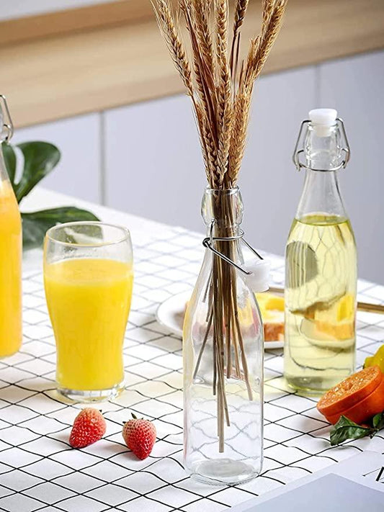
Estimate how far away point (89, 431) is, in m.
1.592
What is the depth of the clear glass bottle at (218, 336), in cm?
152.1
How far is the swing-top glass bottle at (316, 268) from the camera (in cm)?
168.4
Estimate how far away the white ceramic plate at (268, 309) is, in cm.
187.8
